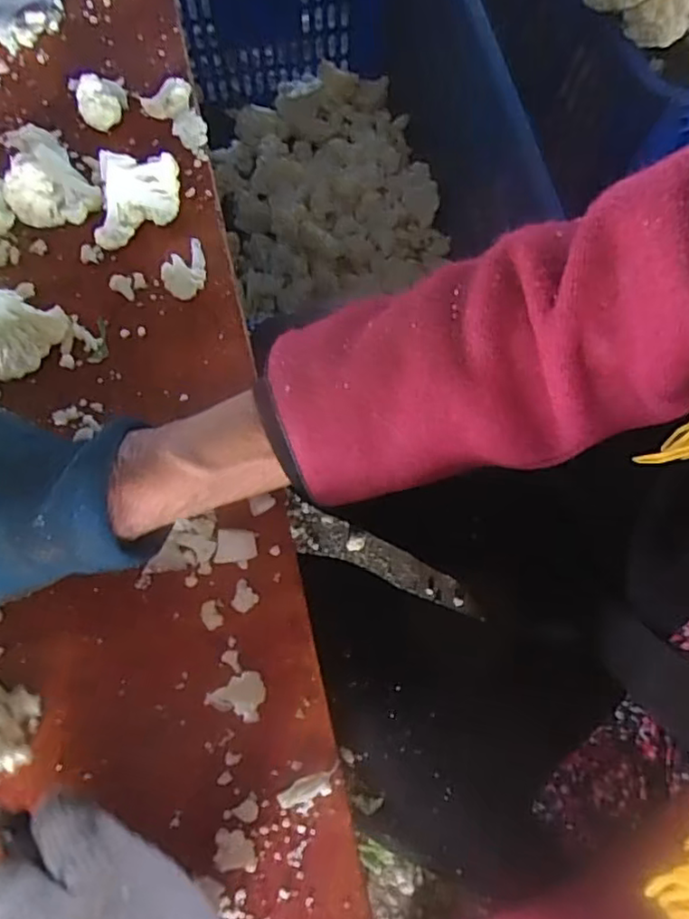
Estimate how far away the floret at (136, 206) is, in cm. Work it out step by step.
Endpoints: (109, 151), (109, 251)
Real size ≈ 5.8 cm
Size in pixels = 251 - 151 = 100 px
Focal length ≈ 650 px
Distance from the camera = focal length × real size / size in pixels = 650 × 5.8 / 100 = 37.7 cm
